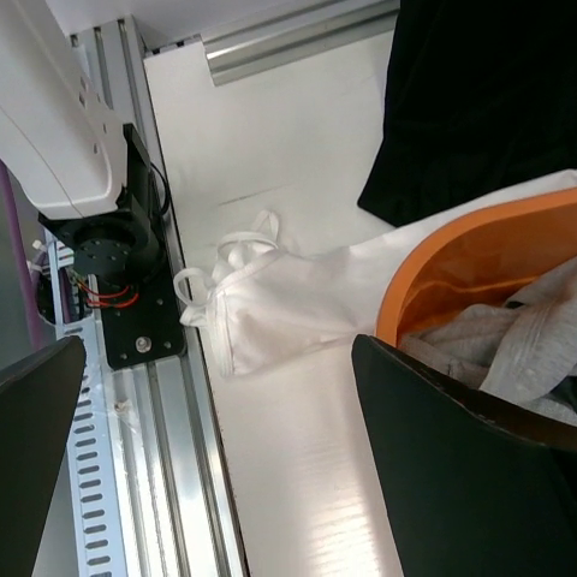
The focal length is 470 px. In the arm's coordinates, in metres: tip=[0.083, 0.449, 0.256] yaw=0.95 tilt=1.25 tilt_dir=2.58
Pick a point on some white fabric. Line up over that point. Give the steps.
White fabric: pixel (275, 303)
Spot straight below the gripper: (271, 424)
Error right in the picture ≈ 0.011 m
Error up in the picture ≈ 0.079 m
Picture right, in the arm's axes = (cos(yaw), sin(yaw)) = (cos(0.95), sin(0.95)) = (0.582, 0.813)
Picture up, in the arm's axes = (-sin(yaw), cos(yaw)) = (-0.813, 0.582)
Move = error right × picture right + error up × picture up = 0.011 × (0.582, 0.813) + 0.079 × (-0.813, 0.582) = (-0.058, 0.055) m
Target = tip + move = (0.083, 0.449) + (-0.058, 0.055) = (0.025, 0.504) m
Length of the move = √((-0.058)² + 0.055²) = 0.080 m
Lined up before moving (within 0.02 m)? 0.080 ≥ 0.02, so no
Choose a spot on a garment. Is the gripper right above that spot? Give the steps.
Garment: pixel (495, 95)
Spot straight below the gripper: (271, 424)
Error right in the picture ≈ 0.201 m
Error up in the picture ≈ 0.258 m
Picture right, in the arm's axes = (cos(yaw), sin(yaw)) = (cos(0.95), sin(0.95)) = (0.582, 0.813)
Picture up, in the arm's axes = (-sin(yaw), cos(yaw)) = (-0.813, 0.582)
Move = error right × picture right + error up × picture up = 0.201 × (0.582, 0.813) + 0.258 × (-0.813, 0.582) = (-0.093, 0.314) m
Target = tip + move = (0.083, 0.449) + (-0.093, 0.314) = (-0.010, 0.763) m
Length of the move = √((-0.093)² + 0.314²) = 0.327 m
Lined up (within 0.02 m)? 0.327 ≥ 0.02, so no
